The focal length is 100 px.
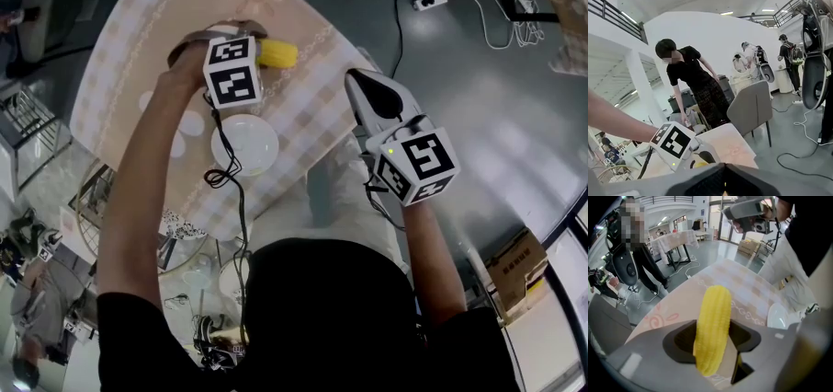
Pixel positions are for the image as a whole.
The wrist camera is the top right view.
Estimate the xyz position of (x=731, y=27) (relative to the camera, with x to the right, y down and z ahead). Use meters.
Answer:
(0.543, -2.146, 2.640)

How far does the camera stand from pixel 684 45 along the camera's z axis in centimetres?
264.7

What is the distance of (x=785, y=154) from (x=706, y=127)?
1021 mm

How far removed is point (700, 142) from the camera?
0.244 meters

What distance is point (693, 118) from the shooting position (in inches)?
59.01

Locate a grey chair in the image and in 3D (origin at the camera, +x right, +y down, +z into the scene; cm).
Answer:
[751,109], at (31.4, 7.8, 69.9)

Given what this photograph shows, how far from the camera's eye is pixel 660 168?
0.392 m

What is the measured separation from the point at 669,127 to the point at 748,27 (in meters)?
3.596

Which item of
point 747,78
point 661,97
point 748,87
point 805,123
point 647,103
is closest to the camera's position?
point 748,87

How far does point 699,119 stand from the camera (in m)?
1.479

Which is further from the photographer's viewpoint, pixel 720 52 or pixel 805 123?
pixel 720 52

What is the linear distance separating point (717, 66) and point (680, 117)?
6.000 ft

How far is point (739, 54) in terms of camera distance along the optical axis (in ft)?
8.862

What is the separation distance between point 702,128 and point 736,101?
76.6cm

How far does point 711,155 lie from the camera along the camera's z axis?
0.248 meters

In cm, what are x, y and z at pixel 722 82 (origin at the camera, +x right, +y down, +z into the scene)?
(24.9, -32.5, 202.7)

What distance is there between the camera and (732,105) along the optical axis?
0.673 m

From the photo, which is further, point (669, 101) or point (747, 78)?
point (747, 78)
